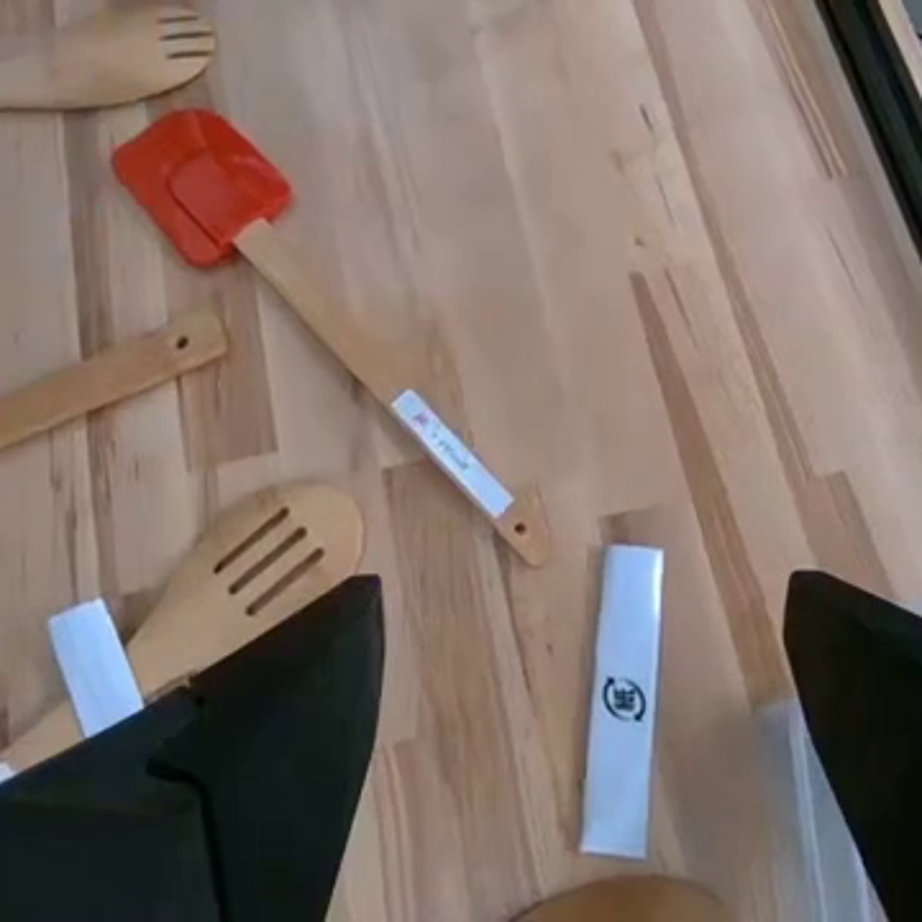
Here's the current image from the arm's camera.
Imagine wiping the image blank with a sideways stroke beginning at the right border. Does the light wooden handle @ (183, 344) vanish ahead of the centre point? Answer in JSON.
Answer: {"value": "no"}
Suppose you trimmed away the left half of the picture. Would most of the light wooden handle remain? Answer in JSON.
Answer: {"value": "no"}
